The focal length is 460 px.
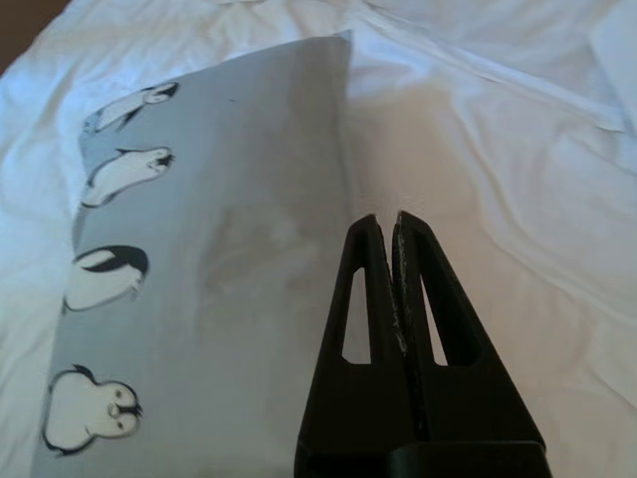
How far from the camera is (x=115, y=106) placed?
0.565 meters

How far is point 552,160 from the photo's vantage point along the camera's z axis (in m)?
0.570

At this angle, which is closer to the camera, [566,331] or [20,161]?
[566,331]

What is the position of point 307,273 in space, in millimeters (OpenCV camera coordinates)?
(-9, 30, 391)

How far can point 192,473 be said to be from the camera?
34.0 centimetres

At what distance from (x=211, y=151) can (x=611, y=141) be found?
502 mm

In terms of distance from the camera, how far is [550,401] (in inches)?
17.18

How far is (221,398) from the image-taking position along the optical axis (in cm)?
34.5

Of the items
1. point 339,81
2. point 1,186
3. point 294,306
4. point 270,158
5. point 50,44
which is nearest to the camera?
point 294,306

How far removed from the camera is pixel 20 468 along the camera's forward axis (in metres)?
0.499

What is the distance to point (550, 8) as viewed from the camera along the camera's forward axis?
0.582m

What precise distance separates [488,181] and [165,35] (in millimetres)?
595

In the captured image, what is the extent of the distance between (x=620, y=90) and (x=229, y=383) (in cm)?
55.7

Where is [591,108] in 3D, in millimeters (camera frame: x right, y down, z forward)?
(371, -178, 591)

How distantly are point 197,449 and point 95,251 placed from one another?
21.7 centimetres

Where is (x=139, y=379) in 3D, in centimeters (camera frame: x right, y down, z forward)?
(-13.9, 11.0, 36.5)

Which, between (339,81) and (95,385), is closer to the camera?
(95,385)

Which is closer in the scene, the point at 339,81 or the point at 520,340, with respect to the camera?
the point at 520,340

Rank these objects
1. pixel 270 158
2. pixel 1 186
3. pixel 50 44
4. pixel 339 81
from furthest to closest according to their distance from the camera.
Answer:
pixel 50 44
pixel 1 186
pixel 339 81
pixel 270 158

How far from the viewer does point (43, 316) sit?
1.874ft

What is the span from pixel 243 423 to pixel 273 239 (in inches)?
5.93

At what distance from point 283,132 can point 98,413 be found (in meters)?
0.298

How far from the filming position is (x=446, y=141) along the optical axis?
611 millimetres
